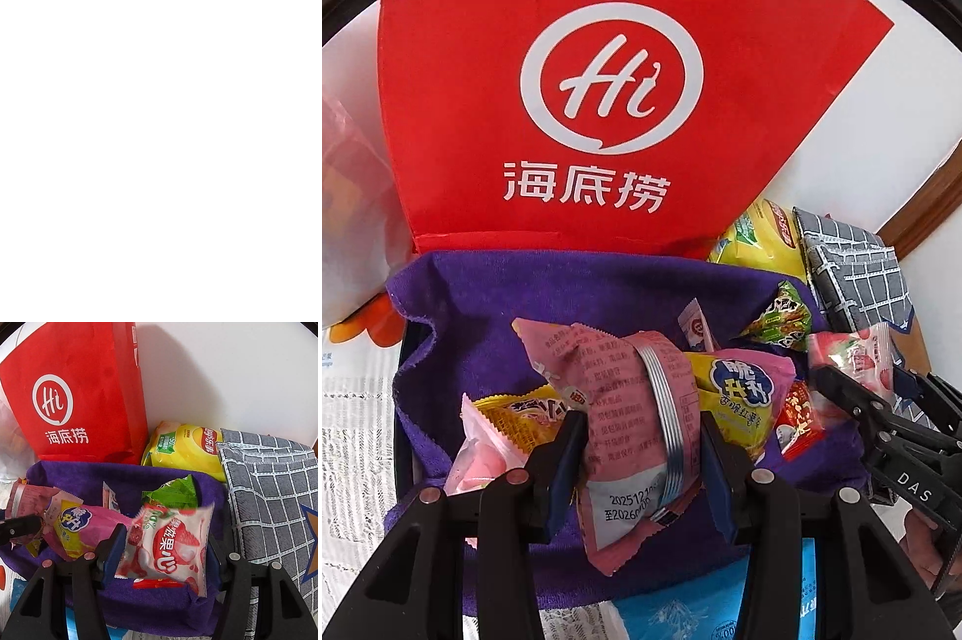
Of the pink foil snack packet @ [614, 394] and the tall red paper bag @ [594, 123], which is a longer way from the camera? tall red paper bag
Order the purple cloth-lined basket @ [486, 315] and the yellow-and-pink sweet-potato chip packet @ [737, 389] by distance to the camera: which is closest? yellow-and-pink sweet-potato chip packet
Please tell me the depth of pixel [811, 470] as seen from the camera. (in mm) Number only. 200
For this image, determine the depth of pixel [723, 492]. (in mm) Number only. 71
how far away is pixel [578, 589] from the camera in this shot
(in mm) Number only. 102
Where along the depth axis is pixel [600, 124], counting from the camera? (in mm) Number only. 126
Along the viewing direction, how far away is pixel [845, 315]? (in mm) Number only. 244
